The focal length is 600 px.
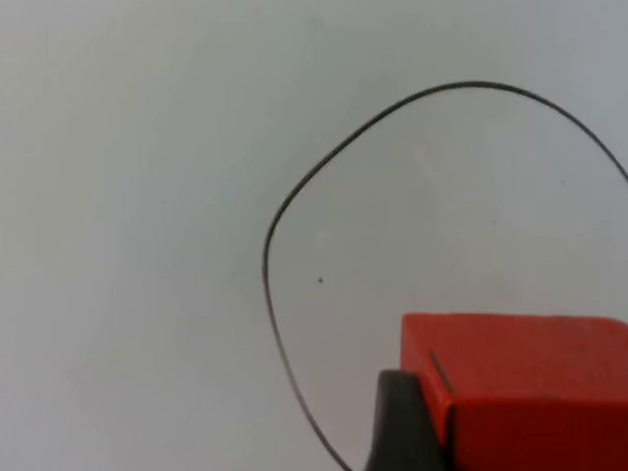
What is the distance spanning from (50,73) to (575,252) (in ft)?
0.50

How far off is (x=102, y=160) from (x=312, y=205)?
0.06m

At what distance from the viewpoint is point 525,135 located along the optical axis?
167mm

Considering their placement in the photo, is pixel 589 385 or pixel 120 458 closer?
pixel 589 385

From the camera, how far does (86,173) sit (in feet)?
0.56

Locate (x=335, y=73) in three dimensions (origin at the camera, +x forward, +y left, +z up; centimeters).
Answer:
(17.0, -0.6, 4.5)

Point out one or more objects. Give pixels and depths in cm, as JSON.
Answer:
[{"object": "red cube", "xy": [523, 386], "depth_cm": 10.5}]

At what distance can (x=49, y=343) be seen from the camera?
169mm

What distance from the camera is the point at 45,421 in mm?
168

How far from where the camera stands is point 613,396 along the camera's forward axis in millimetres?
101

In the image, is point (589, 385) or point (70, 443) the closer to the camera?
point (589, 385)

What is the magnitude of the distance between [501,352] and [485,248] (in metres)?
0.05

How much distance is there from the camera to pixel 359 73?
6.68 inches

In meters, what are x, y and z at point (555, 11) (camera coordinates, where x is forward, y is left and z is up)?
(0.169, -0.066, 0.061)

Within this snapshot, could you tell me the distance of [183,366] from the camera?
16.7cm

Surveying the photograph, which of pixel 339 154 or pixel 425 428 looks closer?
pixel 425 428

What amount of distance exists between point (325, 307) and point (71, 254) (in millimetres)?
72

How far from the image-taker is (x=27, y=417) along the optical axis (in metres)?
0.17
